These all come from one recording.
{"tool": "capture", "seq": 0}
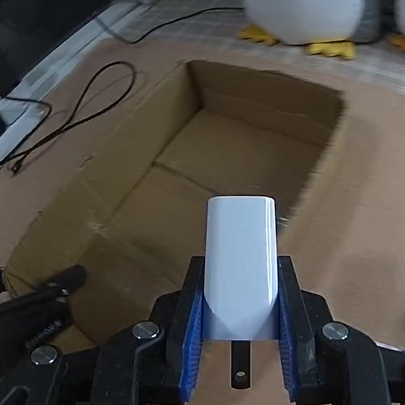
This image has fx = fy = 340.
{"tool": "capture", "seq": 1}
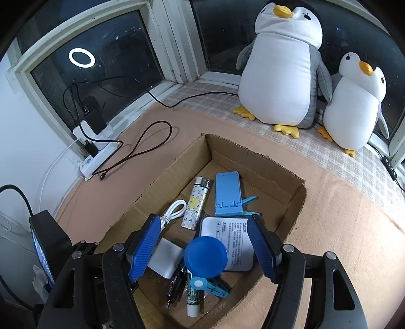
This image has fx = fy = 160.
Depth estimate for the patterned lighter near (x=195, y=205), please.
roughly 223 mm

